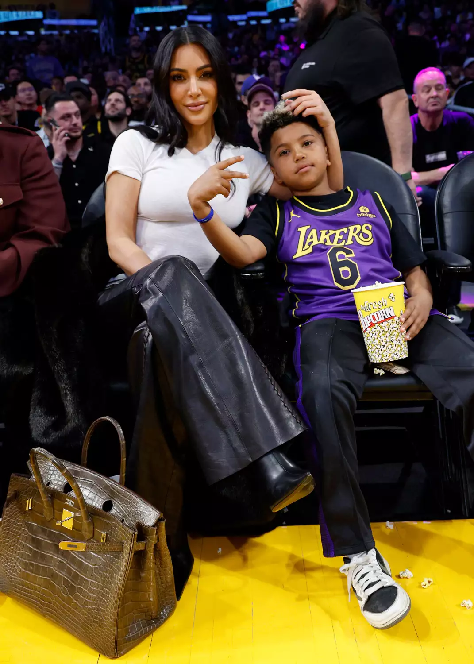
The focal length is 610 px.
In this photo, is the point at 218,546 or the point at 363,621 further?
the point at 218,546

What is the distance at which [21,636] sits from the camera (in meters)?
1.37

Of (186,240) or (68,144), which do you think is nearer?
(186,240)

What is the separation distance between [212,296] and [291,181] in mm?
609

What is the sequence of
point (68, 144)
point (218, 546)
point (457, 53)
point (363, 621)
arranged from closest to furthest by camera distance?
1. point (363, 621)
2. point (218, 546)
3. point (68, 144)
4. point (457, 53)

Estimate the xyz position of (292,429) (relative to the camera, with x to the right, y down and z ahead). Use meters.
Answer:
(0.12, 0.22, 1.37)

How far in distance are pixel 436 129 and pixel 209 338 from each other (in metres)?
3.23

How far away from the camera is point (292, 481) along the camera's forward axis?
4.30 ft

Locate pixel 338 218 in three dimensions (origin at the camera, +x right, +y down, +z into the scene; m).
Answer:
(0.30, -0.34, 1.82)

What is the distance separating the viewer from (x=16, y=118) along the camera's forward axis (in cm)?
522

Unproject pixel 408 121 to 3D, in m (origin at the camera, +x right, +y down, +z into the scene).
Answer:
(0.66, -0.81, 2.36)

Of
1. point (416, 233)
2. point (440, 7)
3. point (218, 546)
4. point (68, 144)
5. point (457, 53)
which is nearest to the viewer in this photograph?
point (218, 546)

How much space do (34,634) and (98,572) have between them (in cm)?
25

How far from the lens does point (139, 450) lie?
1442 mm

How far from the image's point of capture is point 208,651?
51.7 inches

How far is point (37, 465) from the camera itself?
140 centimetres

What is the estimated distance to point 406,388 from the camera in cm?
158

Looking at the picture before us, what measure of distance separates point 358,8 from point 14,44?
6.96 meters

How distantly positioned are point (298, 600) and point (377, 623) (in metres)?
0.21

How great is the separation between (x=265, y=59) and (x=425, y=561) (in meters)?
7.47

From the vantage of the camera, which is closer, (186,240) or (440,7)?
(186,240)

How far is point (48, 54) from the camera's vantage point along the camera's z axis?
7938 millimetres

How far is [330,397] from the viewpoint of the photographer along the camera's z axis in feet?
4.85
